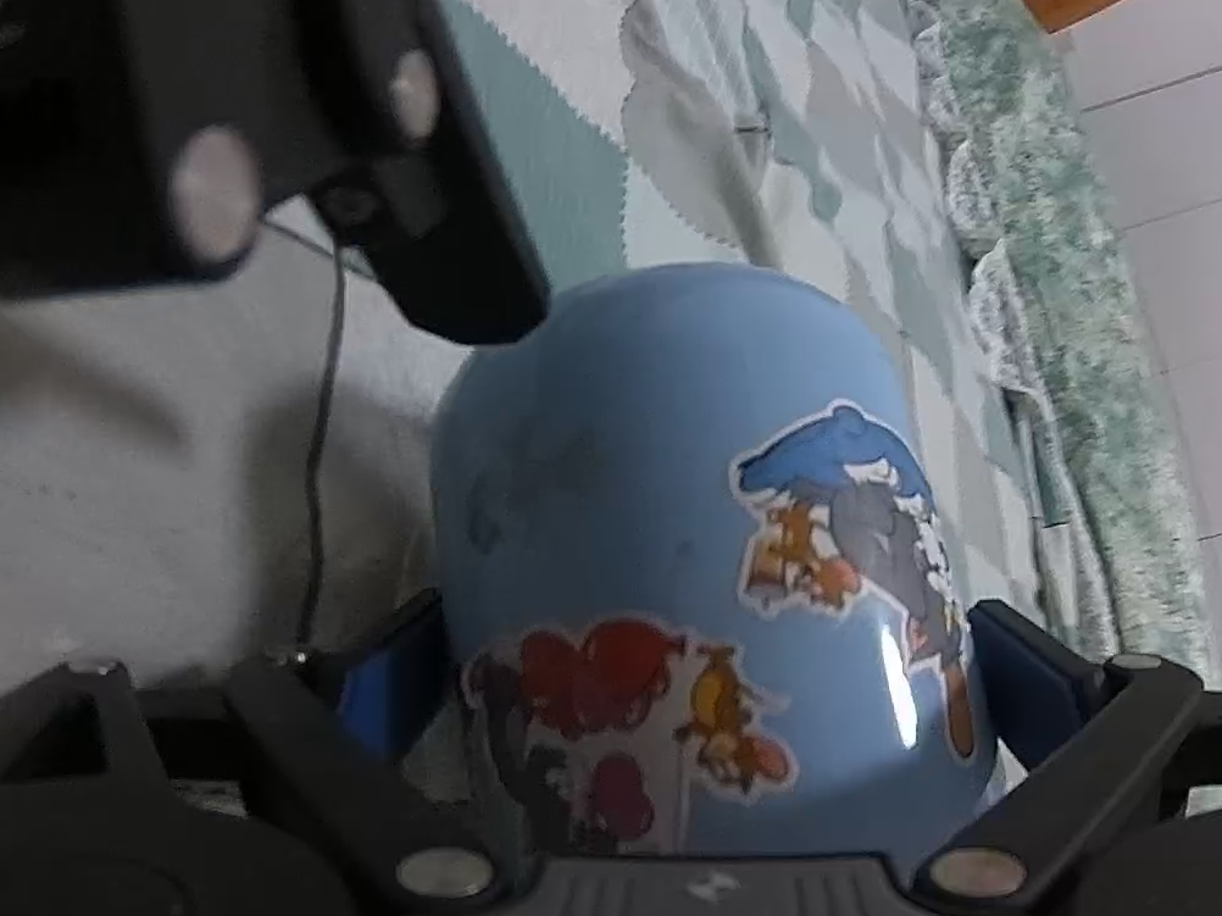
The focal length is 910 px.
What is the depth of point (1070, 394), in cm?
92.4
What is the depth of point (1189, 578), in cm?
85.9
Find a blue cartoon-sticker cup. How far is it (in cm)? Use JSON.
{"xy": [703, 605], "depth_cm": 9.5}
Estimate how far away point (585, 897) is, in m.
0.05
